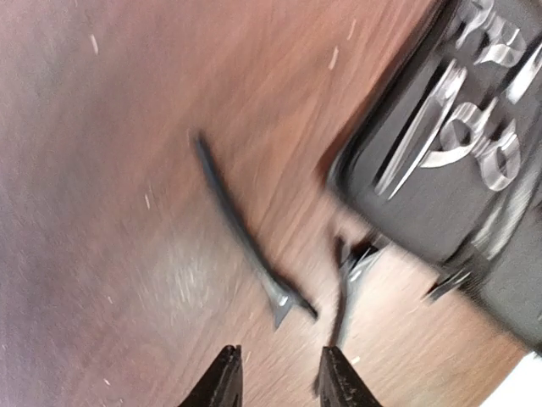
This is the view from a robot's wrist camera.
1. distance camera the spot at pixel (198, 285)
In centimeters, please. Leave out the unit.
15.6
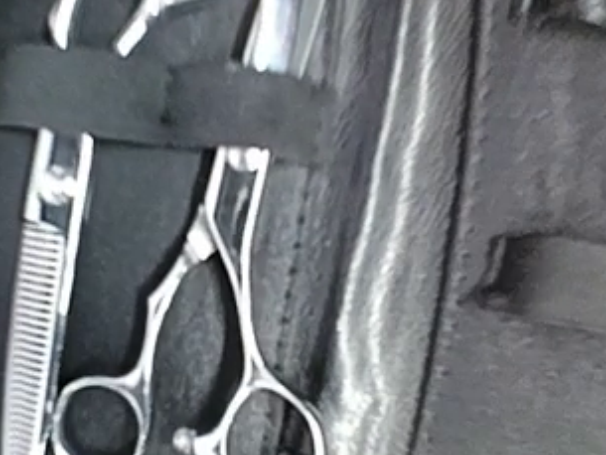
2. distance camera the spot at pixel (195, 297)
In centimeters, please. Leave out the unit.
14.3
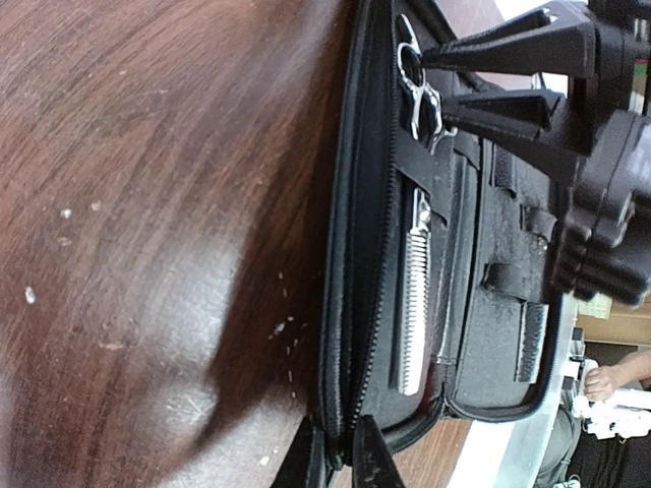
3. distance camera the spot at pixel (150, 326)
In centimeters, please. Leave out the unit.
8.0
